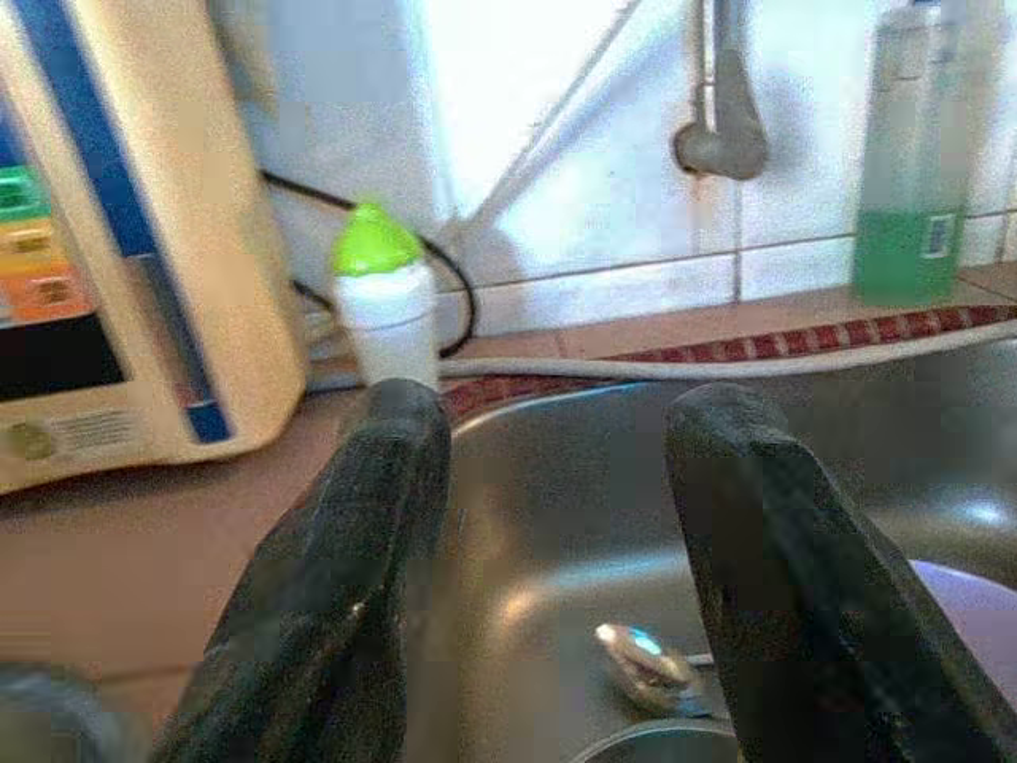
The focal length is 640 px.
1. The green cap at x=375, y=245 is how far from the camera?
32.0 cm
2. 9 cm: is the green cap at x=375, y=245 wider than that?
no
